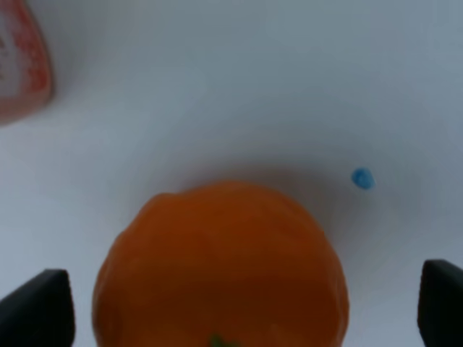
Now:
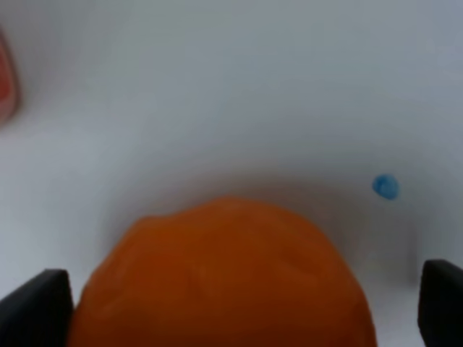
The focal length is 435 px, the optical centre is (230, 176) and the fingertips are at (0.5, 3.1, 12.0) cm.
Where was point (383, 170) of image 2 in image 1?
[361, 164]
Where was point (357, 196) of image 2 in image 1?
[338, 185]
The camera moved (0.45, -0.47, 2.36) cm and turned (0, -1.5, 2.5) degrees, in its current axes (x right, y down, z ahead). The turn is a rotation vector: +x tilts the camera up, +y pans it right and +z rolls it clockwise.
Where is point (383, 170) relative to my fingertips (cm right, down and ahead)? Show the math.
In image 1: (361, 164)
Lens distortion: small
Corrected for the turn = (361, 164) rotated by (0, 1.5, -2.5) degrees = (373, 158)
Parallax in y = 158 - 170 = -12 px
Pixels from centre = 158 - 176 = -18 px
Depth = (focal length · move down - pixels from centre · move ahead) / parallax = (435 · (-0.47) - (-18) · 2.36) / (-12) = (-204.45 - (-42.48)) / (-12) = -161.97 / (-12) = 13.5 cm
Right of the camera = (x - centre x) · depth / focal length = (383 - 230) · 13.5 / 435 = 4.7 cm
Down from the camera = (y - centre y) · depth / focal length = (170 - 176) · 13.5 / 435 = -0.2 cm
From the fingertips = (right, down, depth) - fingertips = (4.7, -0.2, 13.5) - (0.5, 3.1, 12.0) = (4.2, -3.3, 1.5) cm
Between the fingers? no
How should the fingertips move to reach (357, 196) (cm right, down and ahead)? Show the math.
In image 1: (338, 185)
Lens distortion: small
Corrected for the turn = (338, 185) rotated by (0, 1.5, -2.5) degrees = (350, 180)
Parallax in y = 180 - 196 = -16 px
Pixels from centre = 180 - 176 = 4 px
Depth = (focal length · move down - pixels from centre · move ahead) / parallax = (435 · (-0.47) - 4 · 2.36) / (-16) = (-204.45 - 9.44) / (-16) = -213.89 / (-16) = 13.4 cm
Right of the camera = (x - centre x) · depth / focal length = (357 - 230) · 13.4 / 435 = 3.9 cm
Down from the camera = (y - centre y) · depth / focal length = (196 - 176) · 13.4 / 435 = 0.6 cm
From the fingertips = (right, down, depth) - fingertips = (3.9, 0.6, 13.4) - (0.5, 3.1, 12.0) = (3.4, -2.5, 1.4) cm
Between the fingers? no
